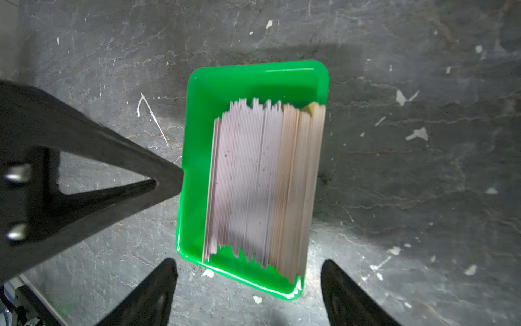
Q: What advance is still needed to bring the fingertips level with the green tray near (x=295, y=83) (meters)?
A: 0.060 m
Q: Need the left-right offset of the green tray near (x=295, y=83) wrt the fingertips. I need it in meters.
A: Right 0.030 m
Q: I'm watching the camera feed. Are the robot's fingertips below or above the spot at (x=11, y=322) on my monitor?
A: Above
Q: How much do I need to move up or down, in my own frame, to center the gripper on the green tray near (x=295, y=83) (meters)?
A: Up 0.078 m
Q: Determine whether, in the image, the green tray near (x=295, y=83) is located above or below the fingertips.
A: Above
